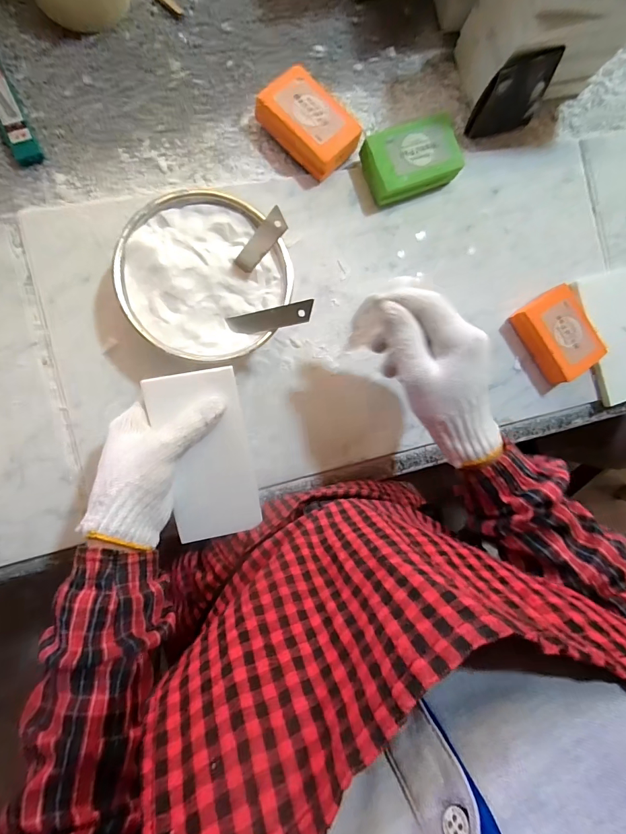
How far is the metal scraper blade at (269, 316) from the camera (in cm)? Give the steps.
Edge pixels: (229, 328), (312, 309)
True size ≈ 7.4 cm
Apparent size = √((312 − 229)² + (328 − 309)²) = 85 px
Focal length ≈ 390 px
Distance = focal length × true size / apparent size = 390 × 7.4 / 85 = 34.0 cm
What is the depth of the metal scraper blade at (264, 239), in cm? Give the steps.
Edge pixels: (282, 215), (239, 269)
True size ≈ 5.9 cm
Apparent size = √((282 − 239)² + (269 − 215)²) = 69 px
Distance = focal length × true size / apparent size = 390 × 5.9 / 69 = 33.3 cm
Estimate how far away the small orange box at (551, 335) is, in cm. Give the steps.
Edge pixels: (537, 297), (583, 374)
True size ≈ 9.9 cm
Apparent size = √((583 − 537)² + (374 − 297)²) = 90 px
Distance = focal length × true size / apparent size = 390 × 9.9 / 90 = 42.9 cm
